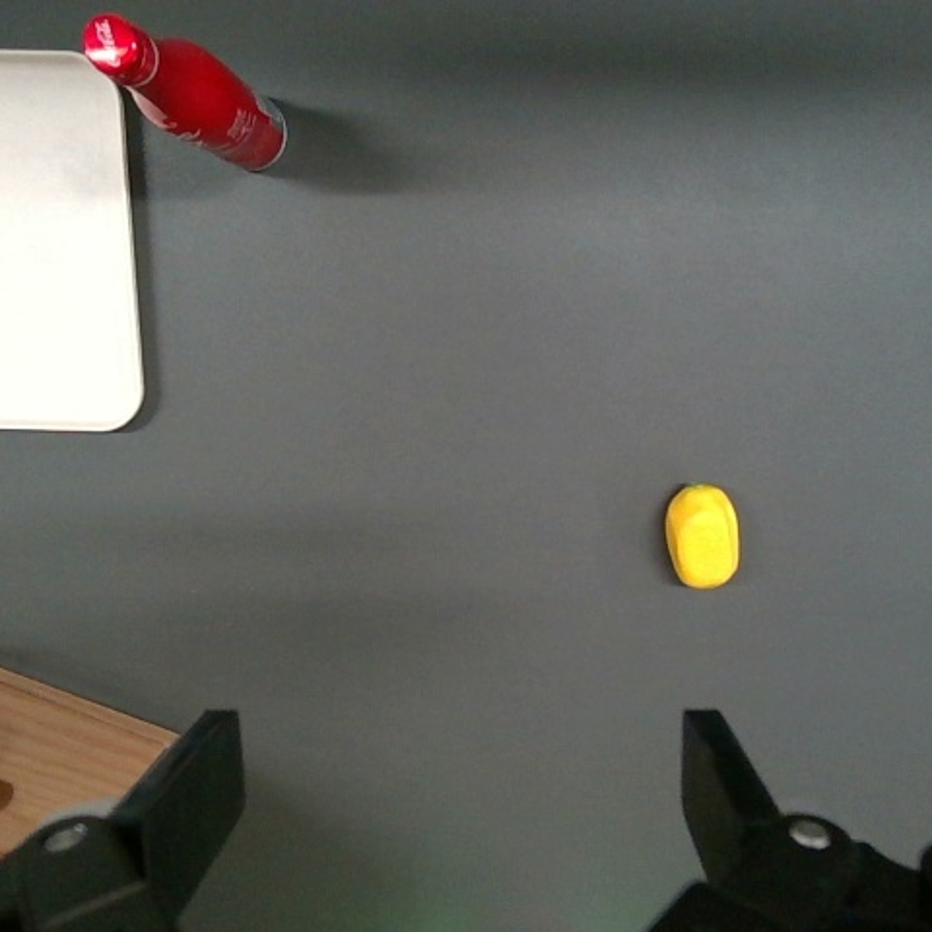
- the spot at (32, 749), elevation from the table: 0.075 m
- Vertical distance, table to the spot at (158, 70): 0.158 m
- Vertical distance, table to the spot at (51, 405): 0.000 m
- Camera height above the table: 0.563 m
